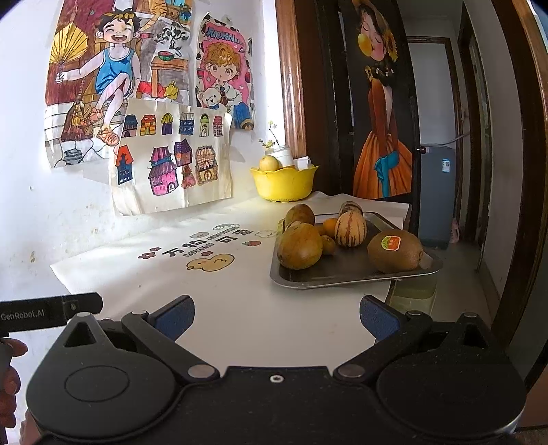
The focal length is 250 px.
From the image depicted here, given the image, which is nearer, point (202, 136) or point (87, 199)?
point (87, 199)

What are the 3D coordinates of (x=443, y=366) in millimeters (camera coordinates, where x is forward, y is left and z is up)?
(50, -43, -34)

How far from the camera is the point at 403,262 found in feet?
0.820

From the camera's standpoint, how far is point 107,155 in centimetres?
41.9

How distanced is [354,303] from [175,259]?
0.268m

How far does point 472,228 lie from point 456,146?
0.809 meters

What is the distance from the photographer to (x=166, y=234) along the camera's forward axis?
49.7 centimetres

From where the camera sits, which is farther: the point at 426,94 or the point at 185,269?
the point at 426,94

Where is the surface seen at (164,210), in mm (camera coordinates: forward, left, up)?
(545, 256, 57)

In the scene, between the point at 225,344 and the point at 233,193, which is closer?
the point at 225,344

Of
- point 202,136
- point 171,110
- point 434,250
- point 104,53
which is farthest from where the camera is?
point 434,250

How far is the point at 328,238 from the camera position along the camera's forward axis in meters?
0.353

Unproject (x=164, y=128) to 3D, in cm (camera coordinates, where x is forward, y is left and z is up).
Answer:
(51.4, 25.9, 24.8)

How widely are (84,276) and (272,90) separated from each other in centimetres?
81.5

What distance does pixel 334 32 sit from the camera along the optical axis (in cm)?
87.4

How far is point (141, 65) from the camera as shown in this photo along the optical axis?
0.426 metres

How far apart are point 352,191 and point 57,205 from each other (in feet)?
3.587

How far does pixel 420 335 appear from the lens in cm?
6.8

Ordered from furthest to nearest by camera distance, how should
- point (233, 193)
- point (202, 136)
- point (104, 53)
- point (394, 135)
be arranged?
1. point (394, 135)
2. point (233, 193)
3. point (202, 136)
4. point (104, 53)

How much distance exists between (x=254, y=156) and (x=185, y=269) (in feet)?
1.913

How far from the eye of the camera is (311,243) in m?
0.299

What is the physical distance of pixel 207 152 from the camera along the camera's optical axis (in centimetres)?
64.8

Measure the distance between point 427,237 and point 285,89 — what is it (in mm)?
1712
